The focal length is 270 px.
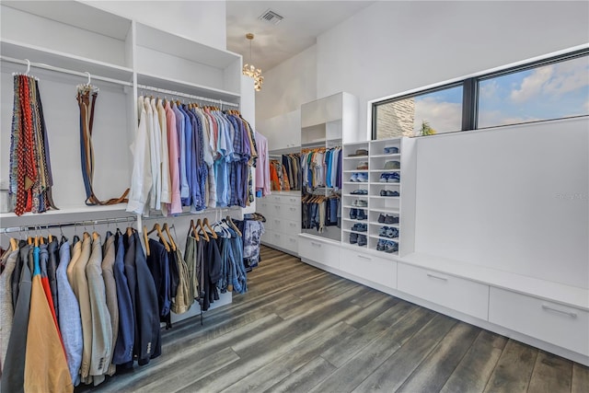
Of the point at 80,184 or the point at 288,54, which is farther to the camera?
the point at 288,54

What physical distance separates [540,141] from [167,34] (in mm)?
3167

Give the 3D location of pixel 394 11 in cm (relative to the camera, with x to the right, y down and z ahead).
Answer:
(123, -228, 327)

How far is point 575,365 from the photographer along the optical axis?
1.85m

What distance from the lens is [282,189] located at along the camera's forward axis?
4766mm

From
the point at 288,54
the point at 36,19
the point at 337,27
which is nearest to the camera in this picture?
the point at 36,19

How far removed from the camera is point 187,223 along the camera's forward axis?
2469mm

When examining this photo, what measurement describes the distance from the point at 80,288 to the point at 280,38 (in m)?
4.35

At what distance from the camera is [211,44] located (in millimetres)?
2537

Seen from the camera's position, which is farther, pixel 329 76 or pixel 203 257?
pixel 329 76

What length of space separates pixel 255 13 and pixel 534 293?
4377 millimetres

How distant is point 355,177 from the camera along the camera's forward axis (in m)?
3.35

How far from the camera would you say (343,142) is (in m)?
3.52

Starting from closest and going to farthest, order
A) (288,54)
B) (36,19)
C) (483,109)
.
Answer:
(36,19), (483,109), (288,54)

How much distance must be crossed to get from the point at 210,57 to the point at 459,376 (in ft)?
10.3

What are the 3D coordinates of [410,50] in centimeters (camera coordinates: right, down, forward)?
(138, -173, 315)

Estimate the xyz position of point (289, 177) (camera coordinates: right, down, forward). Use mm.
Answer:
(-88, -337, 4625)

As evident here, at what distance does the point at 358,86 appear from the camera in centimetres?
371

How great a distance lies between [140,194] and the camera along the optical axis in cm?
174

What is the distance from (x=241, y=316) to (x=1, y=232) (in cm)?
178

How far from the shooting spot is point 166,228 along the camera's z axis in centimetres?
214

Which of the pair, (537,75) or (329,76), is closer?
(537,75)

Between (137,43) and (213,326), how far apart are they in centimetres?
244
